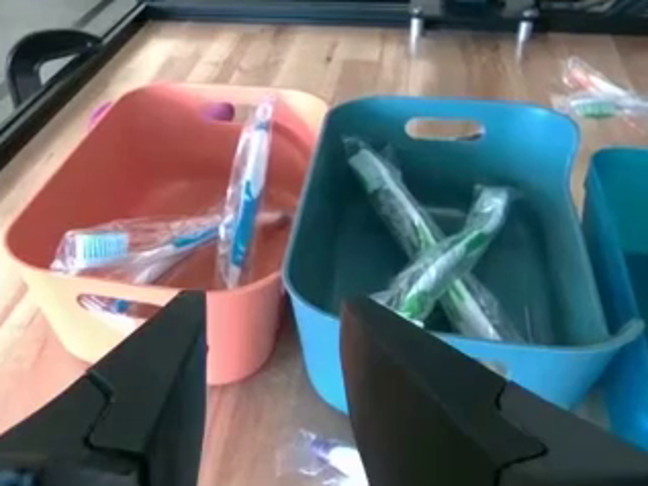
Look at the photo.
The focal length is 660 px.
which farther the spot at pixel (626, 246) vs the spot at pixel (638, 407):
The spot at pixel (626, 246).
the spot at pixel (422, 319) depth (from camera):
0.351 metres.
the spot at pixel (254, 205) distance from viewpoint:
0.408 metres.
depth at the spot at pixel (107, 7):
3.625 metres.
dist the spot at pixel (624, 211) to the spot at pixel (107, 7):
3.746 metres.
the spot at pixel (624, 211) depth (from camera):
0.431 metres.
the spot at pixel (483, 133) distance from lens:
0.430 metres.
